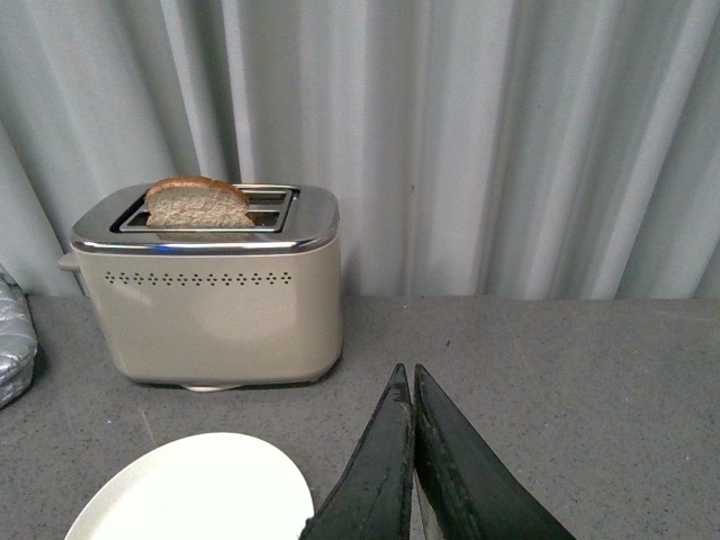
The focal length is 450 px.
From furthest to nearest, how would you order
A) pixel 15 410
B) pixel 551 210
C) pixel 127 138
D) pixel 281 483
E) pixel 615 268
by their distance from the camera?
pixel 615 268 > pixel 551 210 > pixel 127 138 > pixel 15 410 > pixel 281 483

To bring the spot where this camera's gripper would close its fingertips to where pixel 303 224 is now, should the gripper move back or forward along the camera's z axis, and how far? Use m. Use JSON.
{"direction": "forward", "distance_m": 0.330}

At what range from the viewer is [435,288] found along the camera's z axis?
0.687 metres

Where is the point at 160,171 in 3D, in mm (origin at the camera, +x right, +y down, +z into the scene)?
(-256, -133, 570)

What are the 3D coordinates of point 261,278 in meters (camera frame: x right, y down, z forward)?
(-0.092, 0.003, 0.414)

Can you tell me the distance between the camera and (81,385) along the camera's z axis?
0.500m

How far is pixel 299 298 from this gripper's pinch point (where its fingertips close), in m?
0.334

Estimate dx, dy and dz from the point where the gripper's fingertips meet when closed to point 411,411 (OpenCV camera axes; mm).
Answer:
(1, 2, -18)

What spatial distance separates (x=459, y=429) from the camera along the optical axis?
0.077 m

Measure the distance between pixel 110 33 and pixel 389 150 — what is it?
1.120 feet

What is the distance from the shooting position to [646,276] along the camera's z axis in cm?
67.8

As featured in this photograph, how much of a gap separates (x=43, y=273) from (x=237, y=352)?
1.257ft

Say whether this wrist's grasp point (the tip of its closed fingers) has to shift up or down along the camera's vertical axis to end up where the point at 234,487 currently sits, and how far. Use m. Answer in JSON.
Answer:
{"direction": "down", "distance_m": 0.163}

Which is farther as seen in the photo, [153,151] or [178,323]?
[153,151]

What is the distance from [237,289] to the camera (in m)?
0.415

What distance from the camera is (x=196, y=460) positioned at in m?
0.408

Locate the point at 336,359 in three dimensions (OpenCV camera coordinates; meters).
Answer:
(-0.027, 0.096, 0.512)

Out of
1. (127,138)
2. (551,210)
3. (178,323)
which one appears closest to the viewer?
(178,323)

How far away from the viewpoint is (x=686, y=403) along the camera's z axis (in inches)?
18.86

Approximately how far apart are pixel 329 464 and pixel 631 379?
0.359m

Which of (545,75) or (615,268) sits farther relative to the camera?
(615,268)

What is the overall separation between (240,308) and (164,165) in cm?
26.4

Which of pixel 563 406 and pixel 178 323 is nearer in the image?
pixel 178 323

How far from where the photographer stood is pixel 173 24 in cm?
49.2

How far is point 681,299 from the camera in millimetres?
661

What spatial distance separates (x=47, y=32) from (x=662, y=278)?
86.3 centimetres

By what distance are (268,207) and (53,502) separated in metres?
0.324
